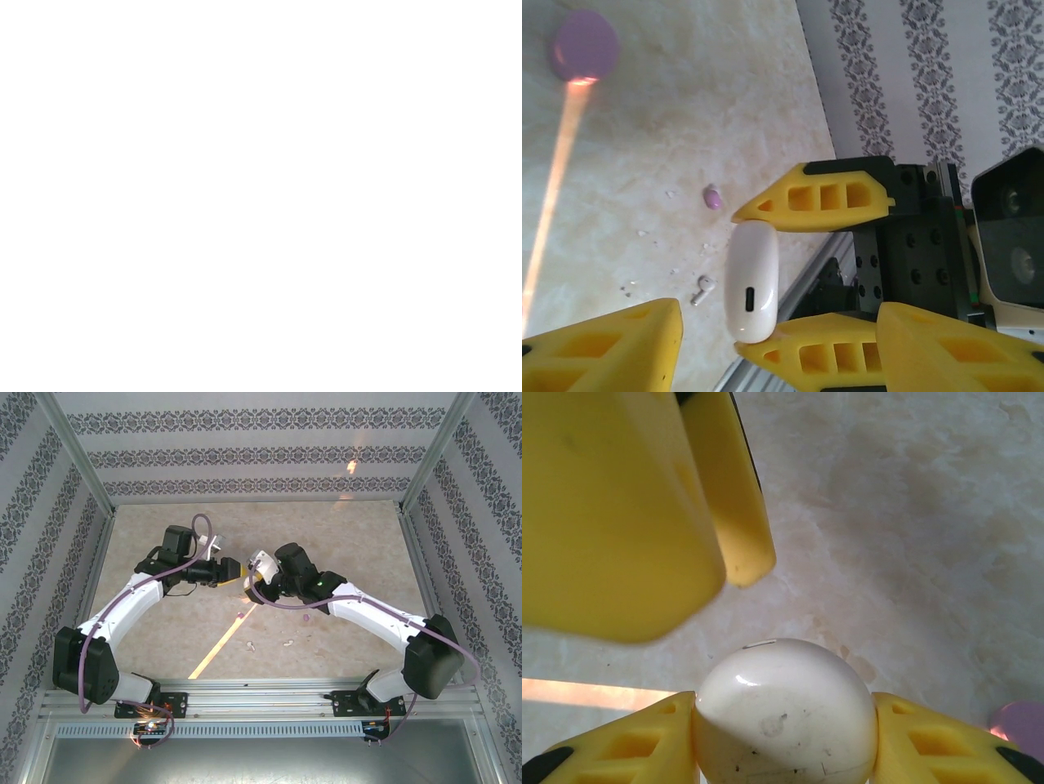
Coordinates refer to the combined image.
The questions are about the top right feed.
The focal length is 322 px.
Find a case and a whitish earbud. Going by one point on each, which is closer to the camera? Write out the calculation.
Case: pixel (753, 282), depth ≈ 11.1 cm
Whitish earbud: pixel (703, 289), depth ≈ 35.4 cm
Depths: 11.1 < 35.4
Answer: case
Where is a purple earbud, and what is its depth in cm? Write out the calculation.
Location: (713, 198)
Edge pixels: (707, 185), (716, 209)
Size in the image = sqrt((716 - 707)^2 + (209 - 185)^2) = 26 px
Actual size ≈ 3.0 cm
Depth = focal length * actual size / size in the image = 322 * 3.0 / 26 = 37.2 cm
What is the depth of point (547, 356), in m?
0.061
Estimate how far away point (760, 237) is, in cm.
12.1
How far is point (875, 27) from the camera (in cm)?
63.4
